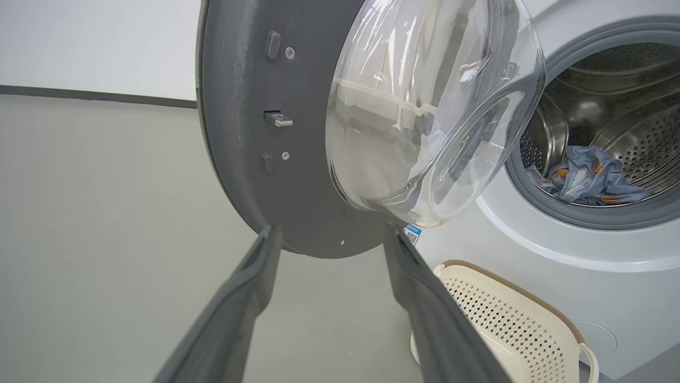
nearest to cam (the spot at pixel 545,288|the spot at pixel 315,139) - The spot at pixel 315,139.
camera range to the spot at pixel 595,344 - 49.2 cm.
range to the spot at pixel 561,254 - 49.0 cm.
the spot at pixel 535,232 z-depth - 50.7 cm.
